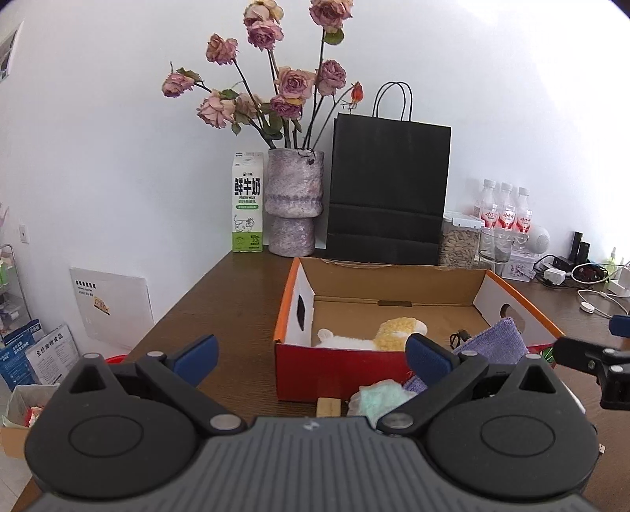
Input: To reach the cardboard box at column 349, row 299, which way would the milk carton at column 248, row 164 need to slide across the image, right or left?
Output: right
Input: Is the milk carton at column 248, row 164 too wide for fingers limited to a 6 inches opening? Write 1 for yes and 0 for no.
Output: 0
Input: When the milk carton at column 248, row 164 is moved to the cardboard box at column 349, row 299, is the motion up or down in the image?
Output: down
